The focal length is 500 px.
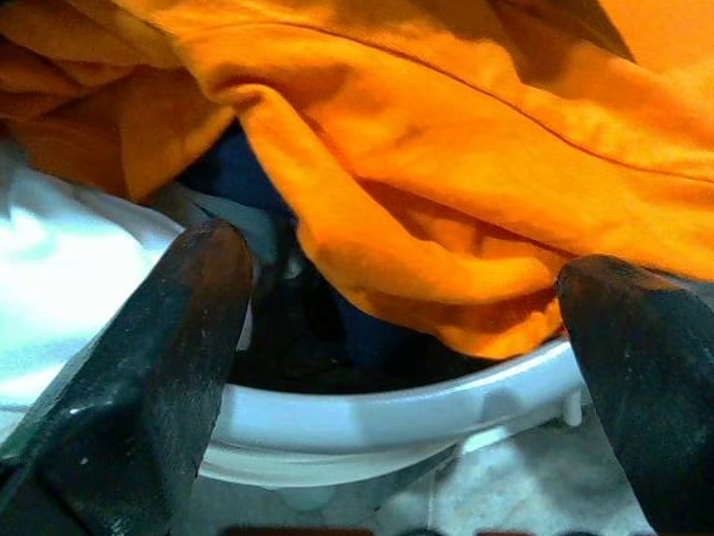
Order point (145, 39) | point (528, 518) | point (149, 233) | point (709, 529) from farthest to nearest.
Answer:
point (528, 518)
point (149, 233)
point (145, 39)
point (709, 529)

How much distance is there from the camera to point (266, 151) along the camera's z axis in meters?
0.12

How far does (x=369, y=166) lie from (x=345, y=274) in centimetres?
2.8

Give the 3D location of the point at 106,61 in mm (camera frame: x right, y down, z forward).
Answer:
(-70, -57, 138)

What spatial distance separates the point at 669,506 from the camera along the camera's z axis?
0.07 metres

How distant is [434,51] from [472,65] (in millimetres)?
13

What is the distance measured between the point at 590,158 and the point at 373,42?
2.97 inches

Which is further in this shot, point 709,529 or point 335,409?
point 335,409

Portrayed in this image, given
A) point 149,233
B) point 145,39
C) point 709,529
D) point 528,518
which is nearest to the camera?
point 709,529

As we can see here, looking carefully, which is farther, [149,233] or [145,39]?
[149,233]

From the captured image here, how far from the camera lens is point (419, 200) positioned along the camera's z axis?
137 millimetres

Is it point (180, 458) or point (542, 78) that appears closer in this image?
point (180, 458)

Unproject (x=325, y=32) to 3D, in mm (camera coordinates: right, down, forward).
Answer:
(-8, -57, 119)

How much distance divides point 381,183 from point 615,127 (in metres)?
0.08

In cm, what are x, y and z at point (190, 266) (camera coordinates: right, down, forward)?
(-2.6, 0.0, 7.8)

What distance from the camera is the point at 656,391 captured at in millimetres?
70

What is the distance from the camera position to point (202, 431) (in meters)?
0.08

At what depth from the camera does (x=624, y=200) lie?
14.6 centimetres

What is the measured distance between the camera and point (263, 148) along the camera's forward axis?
0.12 m

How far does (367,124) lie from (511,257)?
2.19 inches

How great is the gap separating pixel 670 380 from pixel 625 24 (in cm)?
15.6

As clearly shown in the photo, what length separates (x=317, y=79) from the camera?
0.394 ft

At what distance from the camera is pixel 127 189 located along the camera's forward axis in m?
0.17
